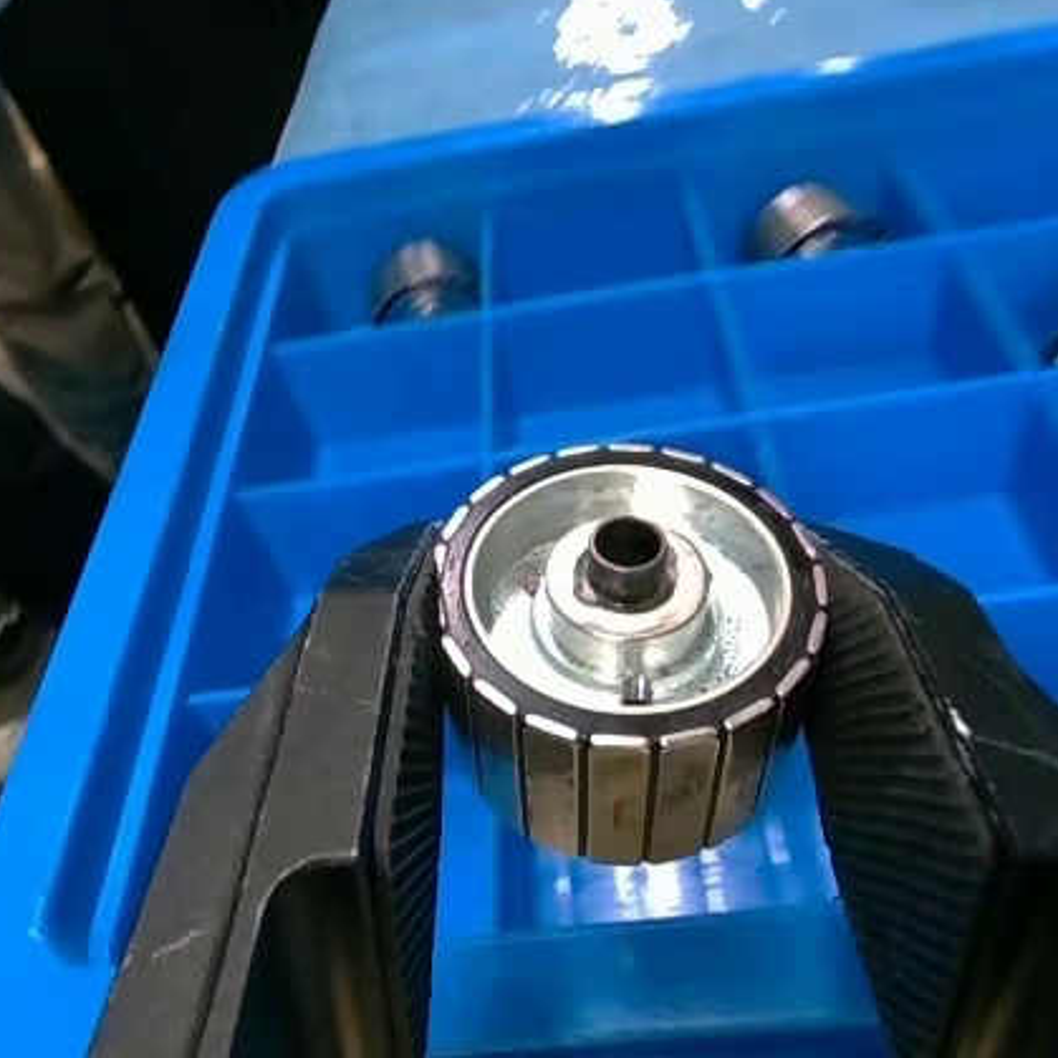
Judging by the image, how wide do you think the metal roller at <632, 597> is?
3 cm.
